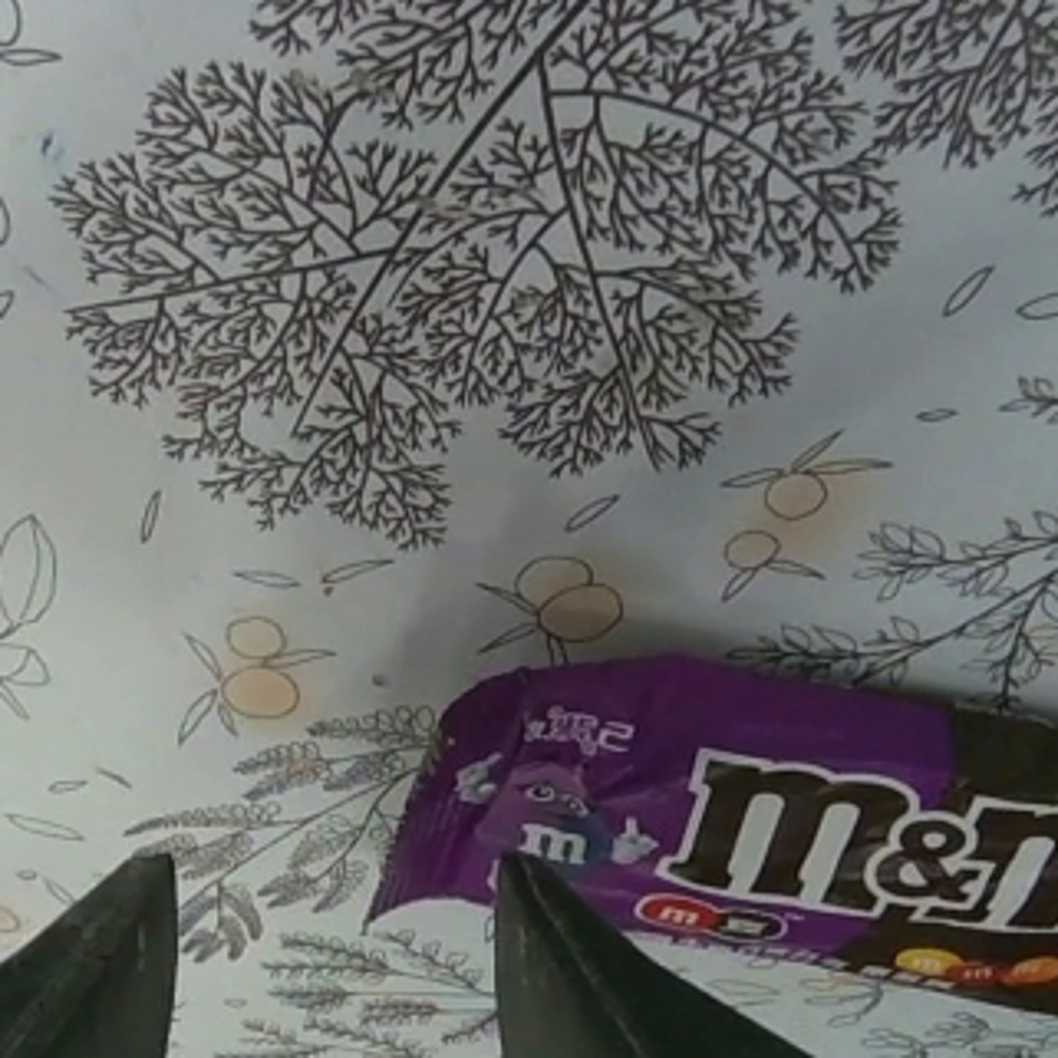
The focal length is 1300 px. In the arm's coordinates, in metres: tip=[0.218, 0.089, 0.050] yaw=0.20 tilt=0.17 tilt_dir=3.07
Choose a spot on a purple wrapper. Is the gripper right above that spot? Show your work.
Purple wrapper: at (871, 852)
Going straight down, the gripper lands at: (382, 652)
Gap right in the image ≈ 0.066 m
Gap up in the image ≈ -0.010 m
Image right, in the arm's axes = (cos(yaw), sin(yaw)) = (cos(0.20), sin(0.20)) = (0.980, 0.199)
Image up, in the arm's axes = (-sin(yaw), cos(yaw)) = (-0.199, 0.980)
Move = gap right × image right + gap up × image up = 0.066 × (0.980, 0.199) + (-0.010) × (-0.199, 0.980) = (0.067, 0.003) m
New position = tip + move = (0.218, 0.089) + (0.067, 0.003) = (0.285, 0.092) m
Distance to move = √(0.067² + 0.003²) = 0.067 m
Lined up (within 0.02 m)? 0.067 ≥ 0.02, so no
